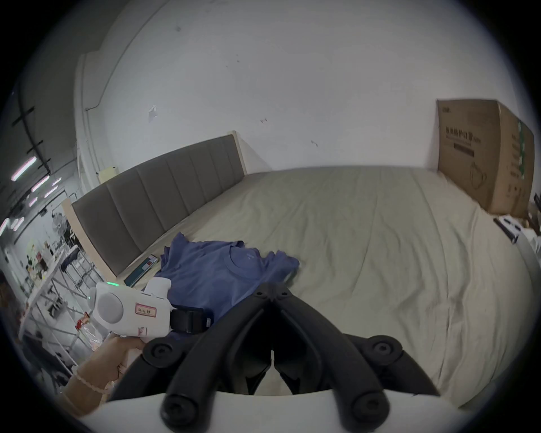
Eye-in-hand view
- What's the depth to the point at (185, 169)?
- Looks like 765 mm.
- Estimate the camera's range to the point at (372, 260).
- It's roughly 306 mm from the lens.
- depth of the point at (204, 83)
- Approximately 986 mm.
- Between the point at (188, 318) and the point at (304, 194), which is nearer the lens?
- The point at (188, 318) sits closer.
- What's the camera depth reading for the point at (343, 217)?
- The depth is 473 mm.
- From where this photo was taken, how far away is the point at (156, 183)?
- Roughly 615 mm from the viewpoint.
